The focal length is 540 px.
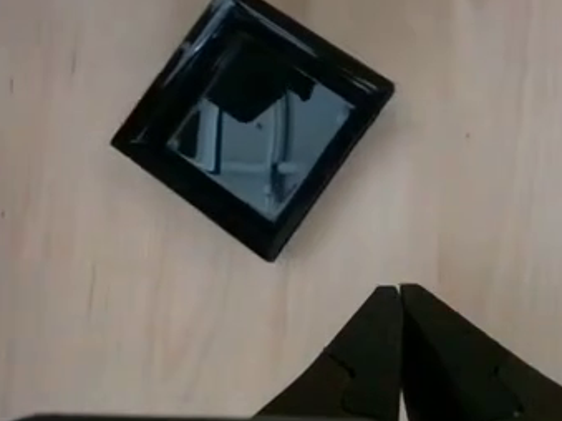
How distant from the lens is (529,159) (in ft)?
0.519

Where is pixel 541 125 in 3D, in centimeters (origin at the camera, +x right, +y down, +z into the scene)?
(8.0, -2.6, 15.9)

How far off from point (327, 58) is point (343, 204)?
45mm

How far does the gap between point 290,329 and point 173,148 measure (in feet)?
0.220

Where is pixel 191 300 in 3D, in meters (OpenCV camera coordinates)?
(-0.028, 0.029, 0.176)

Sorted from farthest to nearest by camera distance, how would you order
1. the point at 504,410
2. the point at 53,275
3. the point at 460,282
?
the point at 53,275 → the point at 460,282 → the point at 504,410

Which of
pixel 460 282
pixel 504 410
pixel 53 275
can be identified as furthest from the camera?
pixel 53 275

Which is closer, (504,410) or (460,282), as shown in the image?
(504,410)

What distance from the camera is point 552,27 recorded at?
6.36 inches

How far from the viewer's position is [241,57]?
0.169 meters

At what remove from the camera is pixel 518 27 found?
0.164 metres

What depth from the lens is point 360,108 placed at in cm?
15.9

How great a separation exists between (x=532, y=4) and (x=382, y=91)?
2.34 inches

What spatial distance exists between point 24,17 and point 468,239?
0.175 meters

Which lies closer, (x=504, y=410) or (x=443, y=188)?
(x=504, y=410)

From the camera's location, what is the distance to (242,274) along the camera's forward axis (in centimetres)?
17.4

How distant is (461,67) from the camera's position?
16.6 centimetres

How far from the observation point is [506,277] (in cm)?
15.5

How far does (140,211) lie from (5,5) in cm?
9.4

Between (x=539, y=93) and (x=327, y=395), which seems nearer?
(x=327, y=395)

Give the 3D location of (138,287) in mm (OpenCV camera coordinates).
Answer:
(-46, 25, 181)

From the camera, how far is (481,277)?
0.514 ft

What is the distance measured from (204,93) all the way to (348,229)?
2.43 inches
